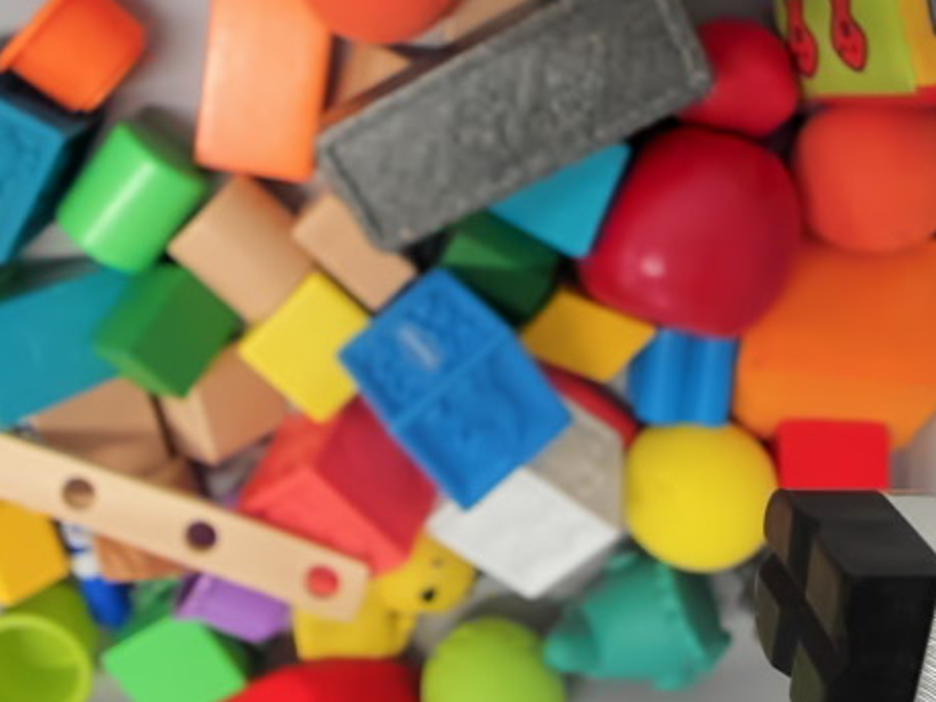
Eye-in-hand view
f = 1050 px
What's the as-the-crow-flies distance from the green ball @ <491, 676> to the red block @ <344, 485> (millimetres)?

117 mm

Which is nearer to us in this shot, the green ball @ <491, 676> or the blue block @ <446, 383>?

the blue block

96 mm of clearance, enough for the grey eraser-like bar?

yes

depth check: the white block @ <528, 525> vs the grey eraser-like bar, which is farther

the white block

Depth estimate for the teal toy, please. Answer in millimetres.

424 mm

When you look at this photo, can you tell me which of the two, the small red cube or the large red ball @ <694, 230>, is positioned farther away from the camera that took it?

the small red cube

